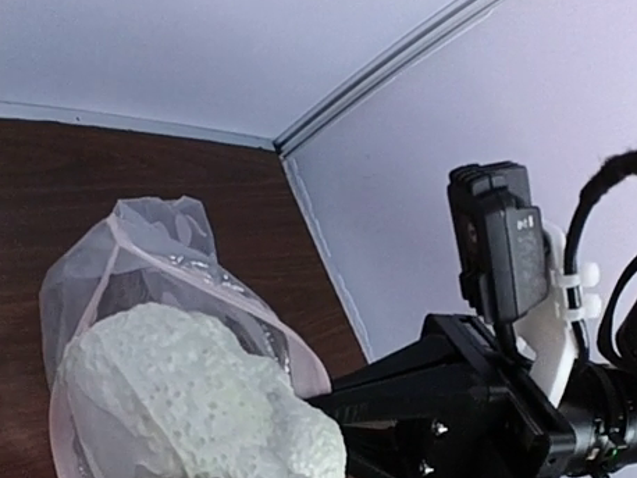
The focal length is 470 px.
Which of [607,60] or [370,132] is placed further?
[370,132]

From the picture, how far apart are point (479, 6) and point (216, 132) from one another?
42.1 cm

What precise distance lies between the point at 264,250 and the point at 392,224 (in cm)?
19.9

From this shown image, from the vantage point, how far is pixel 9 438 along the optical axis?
0.921ft

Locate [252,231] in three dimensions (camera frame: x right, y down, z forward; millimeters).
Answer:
(-87, -10, 611)

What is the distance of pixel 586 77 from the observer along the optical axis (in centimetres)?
52.4

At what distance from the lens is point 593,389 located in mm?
179

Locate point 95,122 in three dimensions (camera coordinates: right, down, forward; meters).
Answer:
(-0.261, -0.136, 0.495)

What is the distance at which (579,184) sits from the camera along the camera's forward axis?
1.749 ft

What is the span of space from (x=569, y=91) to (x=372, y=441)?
1.806 ft

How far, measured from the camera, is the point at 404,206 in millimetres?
676

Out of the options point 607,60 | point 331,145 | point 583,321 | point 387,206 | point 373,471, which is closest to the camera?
point 583,321

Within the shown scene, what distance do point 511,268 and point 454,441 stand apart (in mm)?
69

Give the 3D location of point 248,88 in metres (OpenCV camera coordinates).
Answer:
(-0.098, -0.205, 0.615)

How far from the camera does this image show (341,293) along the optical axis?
0.70m

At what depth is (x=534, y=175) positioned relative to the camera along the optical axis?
569 millimetres

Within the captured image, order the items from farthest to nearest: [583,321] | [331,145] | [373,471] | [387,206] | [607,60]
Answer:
[331,145]
[387,206]
[607,60]
[373,471]
[583,321]

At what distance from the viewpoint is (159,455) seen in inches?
3.60

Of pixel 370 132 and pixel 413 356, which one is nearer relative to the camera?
pixel 413 356

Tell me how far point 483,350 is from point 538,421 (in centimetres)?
4.1

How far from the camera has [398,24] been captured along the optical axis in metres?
0.61

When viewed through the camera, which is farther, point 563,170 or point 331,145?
point 331,145

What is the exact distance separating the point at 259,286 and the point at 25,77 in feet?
1.20
